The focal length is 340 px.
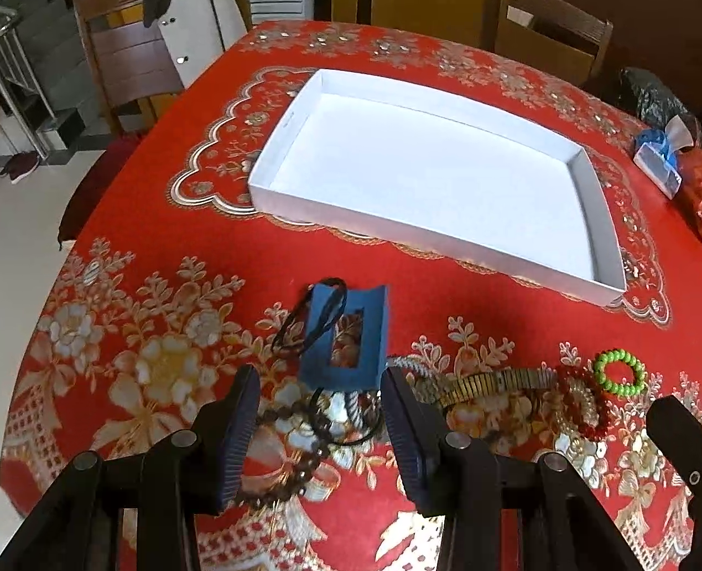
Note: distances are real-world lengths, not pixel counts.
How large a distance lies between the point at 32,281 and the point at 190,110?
137.6 centimetres

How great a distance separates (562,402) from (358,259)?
19.8 cm

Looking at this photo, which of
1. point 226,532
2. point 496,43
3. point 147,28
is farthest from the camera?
point 496,43

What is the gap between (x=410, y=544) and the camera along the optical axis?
166mm

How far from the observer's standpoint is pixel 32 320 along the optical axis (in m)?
0.922

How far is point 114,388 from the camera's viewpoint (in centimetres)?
19.2

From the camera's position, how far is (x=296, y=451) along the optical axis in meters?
0.190

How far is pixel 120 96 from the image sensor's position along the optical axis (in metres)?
0.707

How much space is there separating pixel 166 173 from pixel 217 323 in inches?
7.01

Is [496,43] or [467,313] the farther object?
[496,43]

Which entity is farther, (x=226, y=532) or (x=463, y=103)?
(x=463, y=103)

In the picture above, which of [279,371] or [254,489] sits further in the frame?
[279,371]

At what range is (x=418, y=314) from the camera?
0.791 ft

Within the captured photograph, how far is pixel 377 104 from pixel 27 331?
148.0 centimetres

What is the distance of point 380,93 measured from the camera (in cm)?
35.2

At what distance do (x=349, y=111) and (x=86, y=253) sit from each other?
1.020 ft

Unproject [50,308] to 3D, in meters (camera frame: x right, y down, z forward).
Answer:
(-0.262, 0.018, 0.212)

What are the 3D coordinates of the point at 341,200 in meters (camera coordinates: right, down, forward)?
(-0.007, -0.071, 0.281)

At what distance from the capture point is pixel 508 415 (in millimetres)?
205

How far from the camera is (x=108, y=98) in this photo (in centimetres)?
69.8

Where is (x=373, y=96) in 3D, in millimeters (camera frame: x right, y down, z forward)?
(30, -221, 356)

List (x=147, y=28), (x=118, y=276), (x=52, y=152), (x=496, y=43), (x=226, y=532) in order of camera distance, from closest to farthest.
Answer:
(x=226, y=532) < (x=118, y=276) < (x=147, y=28) < (x=496, y=43) < (x=52, y=152)

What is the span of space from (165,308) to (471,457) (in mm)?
228
